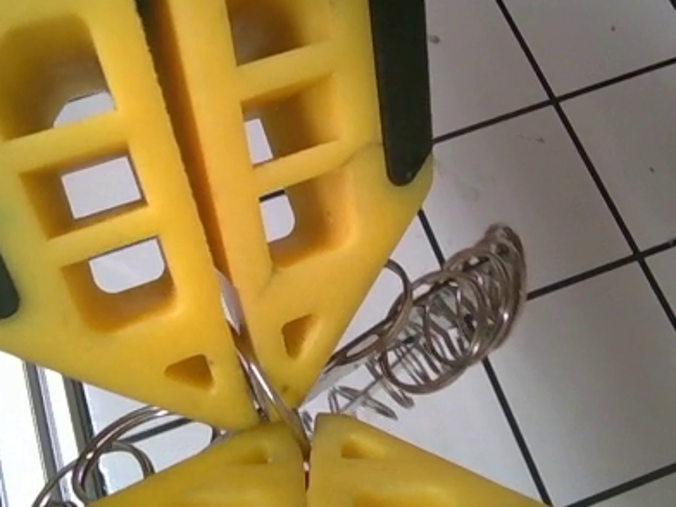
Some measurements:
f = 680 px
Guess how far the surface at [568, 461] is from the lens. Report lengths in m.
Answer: 0.345 m
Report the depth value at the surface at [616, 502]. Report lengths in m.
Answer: 0.341 m
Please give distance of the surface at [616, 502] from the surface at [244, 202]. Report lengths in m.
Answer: 0.328 m
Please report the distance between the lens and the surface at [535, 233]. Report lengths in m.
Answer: 0.377 m
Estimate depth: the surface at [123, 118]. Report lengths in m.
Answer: 0.063 m
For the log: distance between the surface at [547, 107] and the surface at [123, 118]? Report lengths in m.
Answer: 0.372 m
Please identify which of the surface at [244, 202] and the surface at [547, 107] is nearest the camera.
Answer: the surface at [244, 202]
